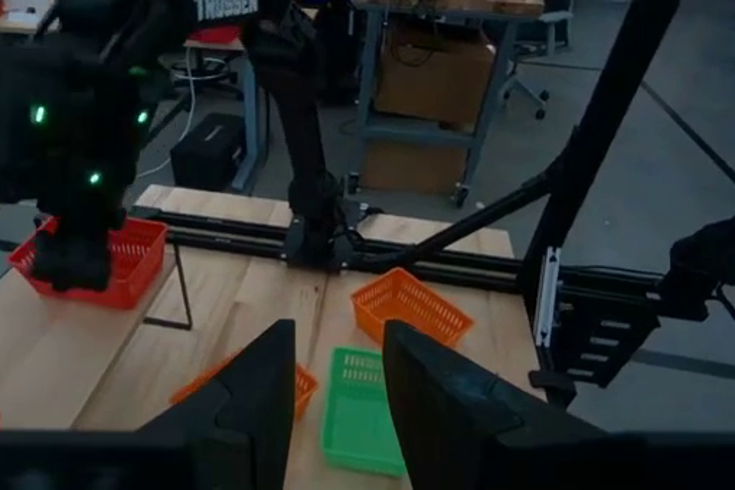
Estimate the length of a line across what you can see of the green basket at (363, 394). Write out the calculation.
Actual size ≈ 15.5 cm
Edges: (360, 471), (377, 352)
Size in pixels = sqrt((377 - 360)^2 + (471 - 352)^2) = 120 px
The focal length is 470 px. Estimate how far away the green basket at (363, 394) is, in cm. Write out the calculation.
Depth = focal length * actual size / size in pixels = 470 * 15.5 / 120 = 60.7 cm
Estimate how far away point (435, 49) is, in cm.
225.3
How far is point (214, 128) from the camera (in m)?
2.672
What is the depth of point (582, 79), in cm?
422.3
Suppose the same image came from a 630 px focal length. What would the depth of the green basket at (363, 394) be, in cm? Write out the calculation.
Depth = focal length * actual size / size in pixels = 630 * 15.5 / 120 = 81.4 cm
